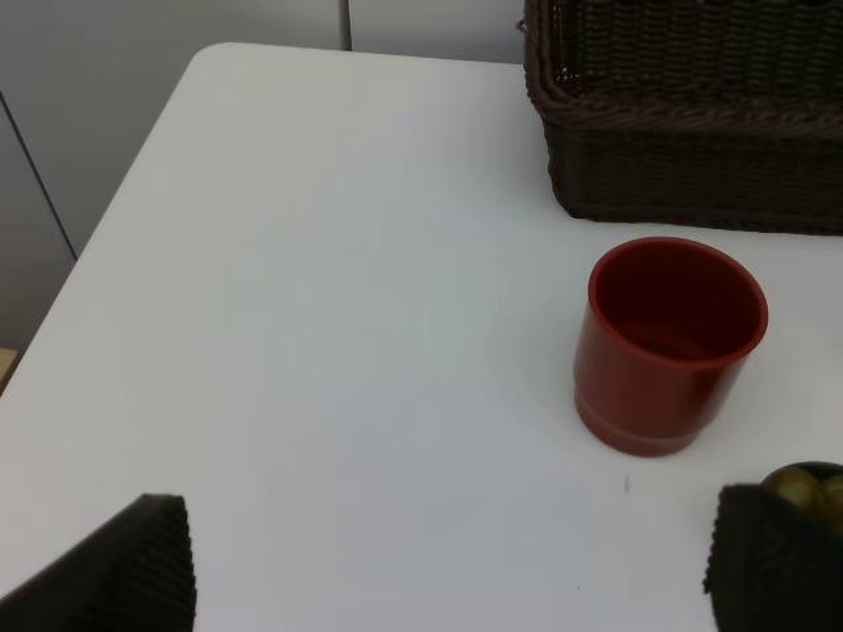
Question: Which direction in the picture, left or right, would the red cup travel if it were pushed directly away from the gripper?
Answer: right

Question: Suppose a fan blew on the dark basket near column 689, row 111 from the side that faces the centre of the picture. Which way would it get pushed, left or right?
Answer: right

